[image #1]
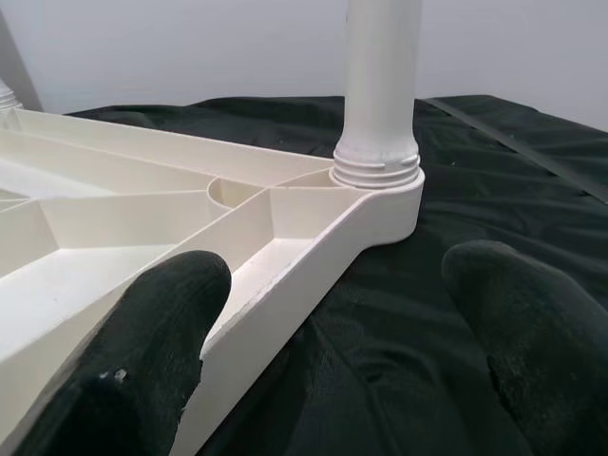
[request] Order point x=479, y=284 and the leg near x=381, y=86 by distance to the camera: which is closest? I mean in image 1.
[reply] point x=479, y=284
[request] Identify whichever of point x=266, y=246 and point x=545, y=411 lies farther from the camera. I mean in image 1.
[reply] point x=266, y=246
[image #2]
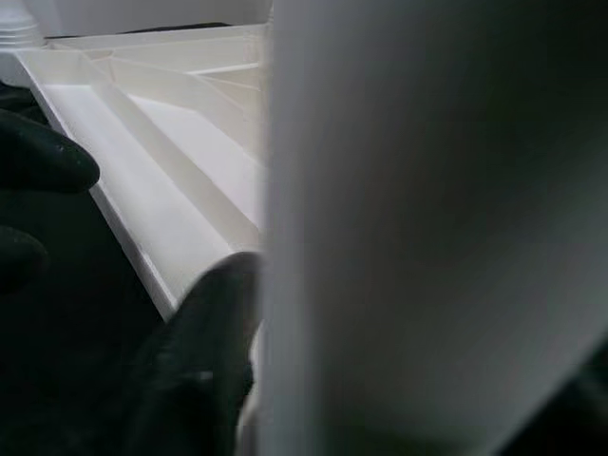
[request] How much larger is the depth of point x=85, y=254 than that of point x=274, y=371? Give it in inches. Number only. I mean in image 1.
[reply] 2.9
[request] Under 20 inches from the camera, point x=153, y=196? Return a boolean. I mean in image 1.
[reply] True
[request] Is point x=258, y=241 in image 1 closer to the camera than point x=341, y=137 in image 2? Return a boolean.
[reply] False
